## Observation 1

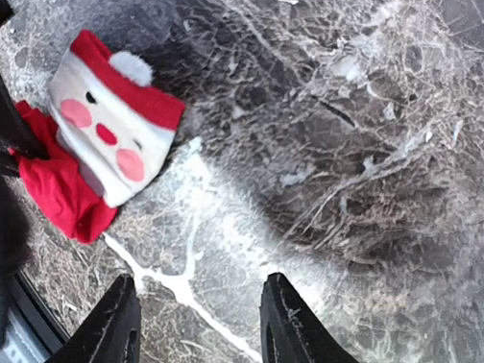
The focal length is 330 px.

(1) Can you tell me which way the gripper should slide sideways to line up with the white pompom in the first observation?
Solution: left
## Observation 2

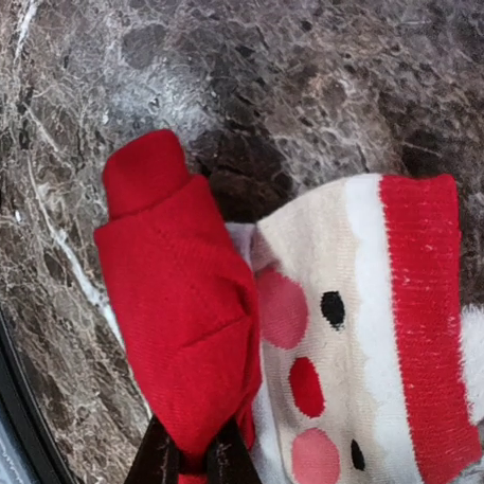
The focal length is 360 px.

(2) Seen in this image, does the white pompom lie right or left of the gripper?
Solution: right
